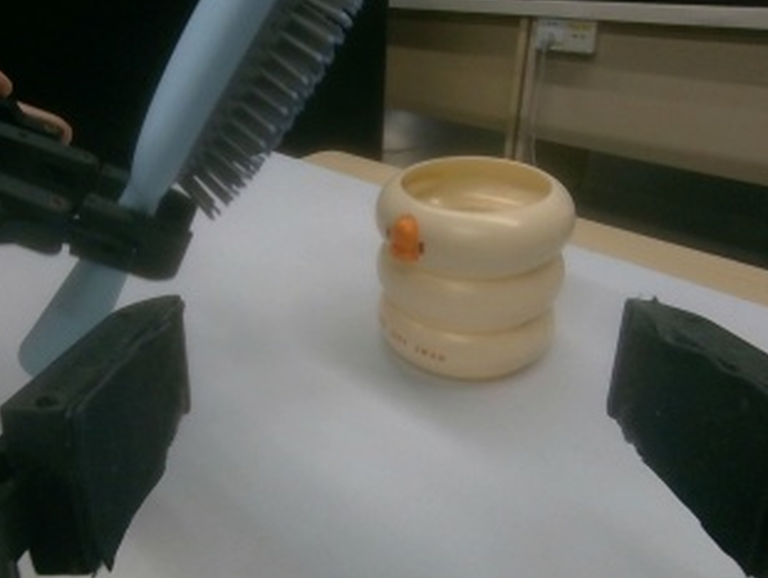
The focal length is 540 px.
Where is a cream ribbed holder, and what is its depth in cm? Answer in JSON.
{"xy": [474, 214], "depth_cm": 25.1}
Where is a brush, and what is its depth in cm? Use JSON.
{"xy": [251, 55], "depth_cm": 16.5}
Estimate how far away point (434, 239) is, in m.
0.255
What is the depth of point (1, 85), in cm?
21.0
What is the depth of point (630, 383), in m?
0.088
